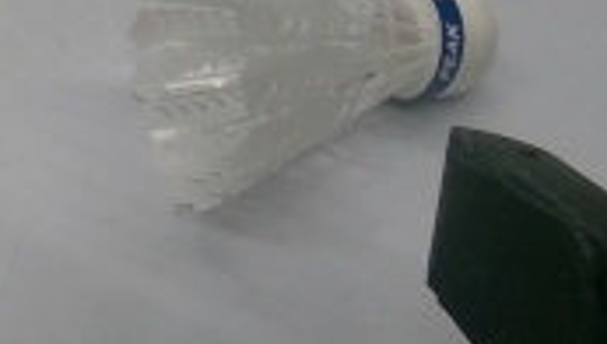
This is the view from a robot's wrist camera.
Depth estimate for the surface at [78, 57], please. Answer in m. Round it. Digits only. 0.20
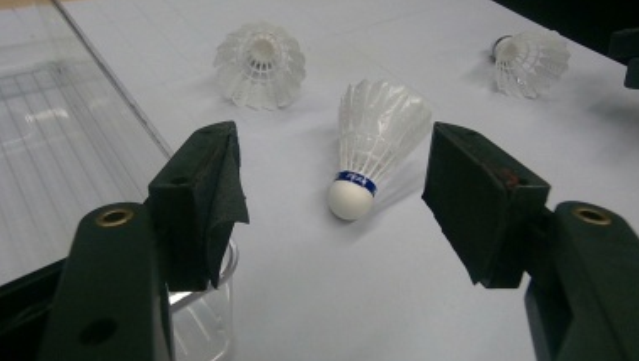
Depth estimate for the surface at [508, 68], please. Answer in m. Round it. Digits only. 0.35
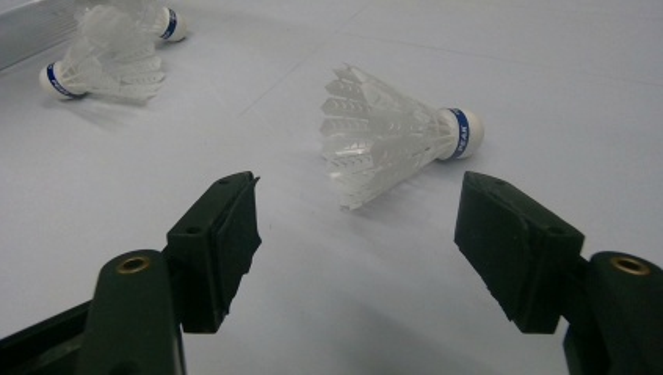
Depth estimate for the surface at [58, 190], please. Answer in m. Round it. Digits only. 0.19
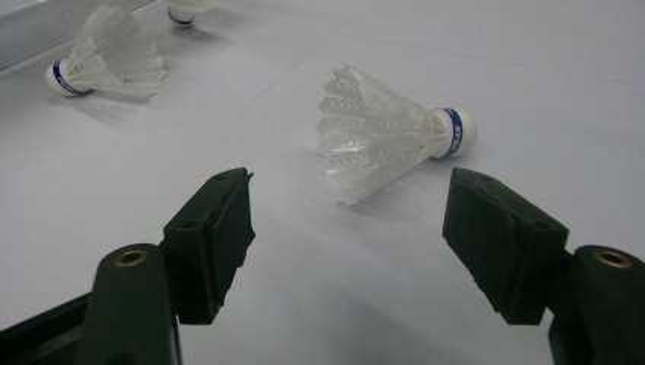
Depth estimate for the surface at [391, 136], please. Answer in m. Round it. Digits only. 0.14
